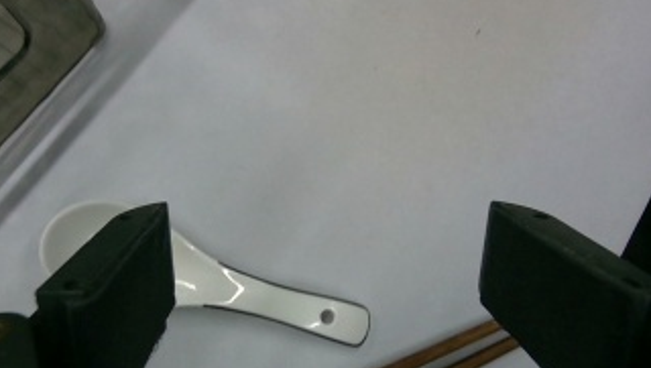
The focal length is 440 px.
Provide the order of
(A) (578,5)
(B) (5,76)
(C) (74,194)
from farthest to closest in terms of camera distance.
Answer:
1. (A) (578,5)
2. (C) (74,194)
3. (B) (5,76)

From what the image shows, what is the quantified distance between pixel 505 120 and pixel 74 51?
20.8 centimetres

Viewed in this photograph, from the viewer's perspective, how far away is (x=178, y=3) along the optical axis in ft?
0.726

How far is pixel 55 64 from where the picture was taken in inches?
7.47

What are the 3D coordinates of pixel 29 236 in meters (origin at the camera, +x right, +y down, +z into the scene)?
(-0.129, 0.023, 0.182)

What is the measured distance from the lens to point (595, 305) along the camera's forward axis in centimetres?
6.7

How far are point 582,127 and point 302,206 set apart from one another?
146mm

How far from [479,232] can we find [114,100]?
18.1cm

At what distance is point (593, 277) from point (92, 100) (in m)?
0.209

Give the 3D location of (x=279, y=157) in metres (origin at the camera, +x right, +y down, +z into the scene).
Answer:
(-0.022, -0.012, 0.206)

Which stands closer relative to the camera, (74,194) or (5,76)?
(5,76)

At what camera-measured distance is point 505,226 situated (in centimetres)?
8.5

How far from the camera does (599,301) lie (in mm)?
67

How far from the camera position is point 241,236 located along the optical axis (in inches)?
7.63

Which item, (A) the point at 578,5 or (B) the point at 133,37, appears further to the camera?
(A) the point at 578,5

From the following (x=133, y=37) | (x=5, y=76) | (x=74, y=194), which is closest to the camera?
(x=5, y=76)

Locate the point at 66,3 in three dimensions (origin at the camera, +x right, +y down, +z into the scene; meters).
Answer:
(-0.108, -0.076, 0.178)

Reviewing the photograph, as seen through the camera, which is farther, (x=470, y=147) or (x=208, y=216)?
(x=470, y=147)

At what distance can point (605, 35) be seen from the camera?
24.4cm

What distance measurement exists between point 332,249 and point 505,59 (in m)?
0.133

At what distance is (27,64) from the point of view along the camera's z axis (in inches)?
6.92

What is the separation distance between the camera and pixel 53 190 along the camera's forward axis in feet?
0.619

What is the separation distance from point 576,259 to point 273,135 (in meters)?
0.156
